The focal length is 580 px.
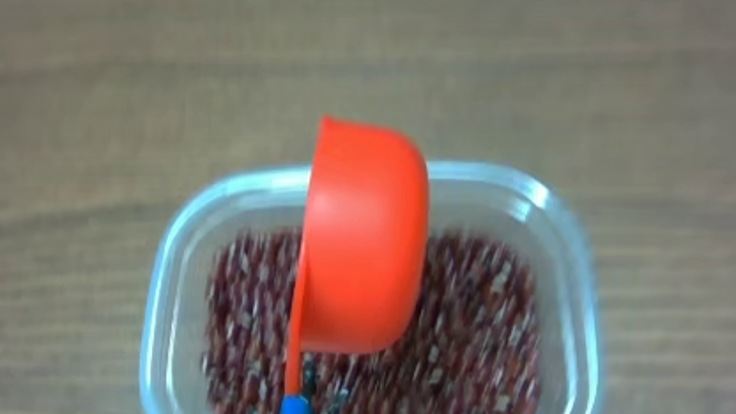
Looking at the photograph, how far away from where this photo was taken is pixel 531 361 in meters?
0.226

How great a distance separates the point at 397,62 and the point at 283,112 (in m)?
0.070

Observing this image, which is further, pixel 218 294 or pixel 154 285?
pixel 218 294

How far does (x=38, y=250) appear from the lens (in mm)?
304

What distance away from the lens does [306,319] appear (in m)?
0.132

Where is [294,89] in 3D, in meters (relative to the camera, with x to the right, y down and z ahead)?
(-0.043, -0.067, 0.334)

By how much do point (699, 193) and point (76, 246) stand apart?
319 millimetres

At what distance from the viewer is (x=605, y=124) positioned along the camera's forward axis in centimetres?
30.8

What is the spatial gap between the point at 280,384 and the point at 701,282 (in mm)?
192

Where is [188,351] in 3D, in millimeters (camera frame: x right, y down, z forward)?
(-71, 57, 217)

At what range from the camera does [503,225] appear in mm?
234

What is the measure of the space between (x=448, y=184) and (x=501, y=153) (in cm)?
9.5

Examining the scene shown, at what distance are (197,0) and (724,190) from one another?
0.317m

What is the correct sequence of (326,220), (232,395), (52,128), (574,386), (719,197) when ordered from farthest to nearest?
1. (52,128)
2. (719,197)
3. (232,395)
4. (574,386)
5. (326,220)

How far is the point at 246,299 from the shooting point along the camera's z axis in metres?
0.237

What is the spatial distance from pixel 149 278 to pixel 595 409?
0.712ft

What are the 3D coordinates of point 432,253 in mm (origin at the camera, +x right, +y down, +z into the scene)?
(27, 20, 248)

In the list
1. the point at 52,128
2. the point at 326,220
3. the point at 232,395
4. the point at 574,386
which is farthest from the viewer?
the point at 52,128

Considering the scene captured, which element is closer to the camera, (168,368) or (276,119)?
(168,368)

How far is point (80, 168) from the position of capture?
325 mm

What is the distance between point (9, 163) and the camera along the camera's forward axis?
0.330 metres

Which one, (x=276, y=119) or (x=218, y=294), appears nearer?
(x=218, y=294)

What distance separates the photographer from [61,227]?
309mm
